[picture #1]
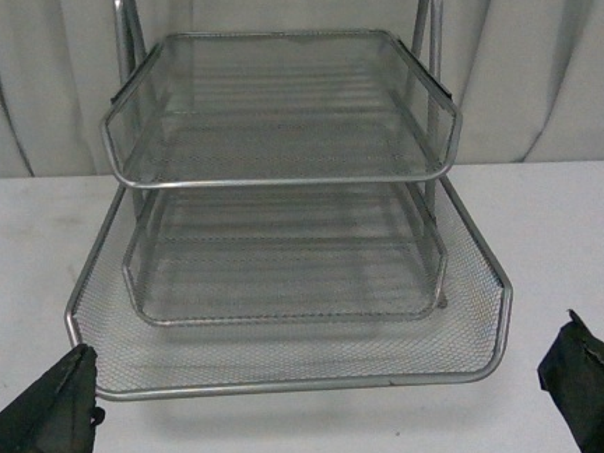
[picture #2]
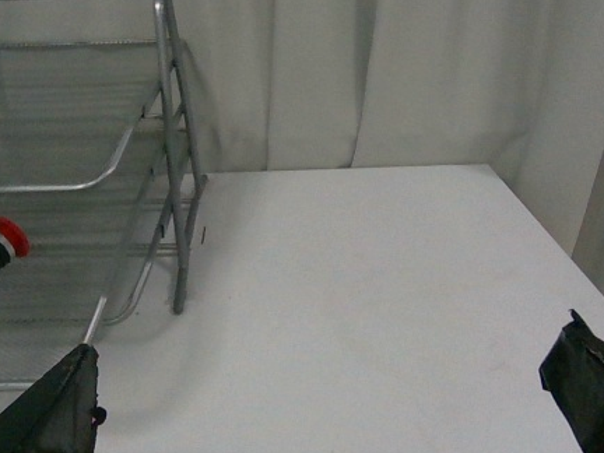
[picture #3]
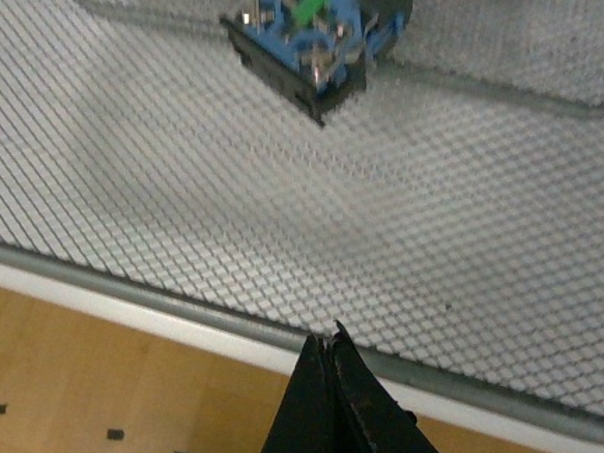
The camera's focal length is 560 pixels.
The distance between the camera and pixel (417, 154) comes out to 247 mm.
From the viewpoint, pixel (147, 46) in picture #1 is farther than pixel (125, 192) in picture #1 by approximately 186 mm.
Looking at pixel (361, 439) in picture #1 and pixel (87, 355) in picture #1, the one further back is pixel (361, 439) in picture #1.
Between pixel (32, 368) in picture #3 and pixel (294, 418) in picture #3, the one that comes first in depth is pixel (294, 418) in picture #3.
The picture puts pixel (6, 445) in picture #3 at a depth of 924 mm.
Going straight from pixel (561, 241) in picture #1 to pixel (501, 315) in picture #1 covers 355 mm.
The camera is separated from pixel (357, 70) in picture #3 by 149 mm.
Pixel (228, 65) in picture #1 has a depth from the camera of 666 mm.
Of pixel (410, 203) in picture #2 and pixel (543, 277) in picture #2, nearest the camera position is pixel (543, 277) in picture #2.
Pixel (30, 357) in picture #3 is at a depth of 960 mm.
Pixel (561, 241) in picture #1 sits 623 mm from the camera.
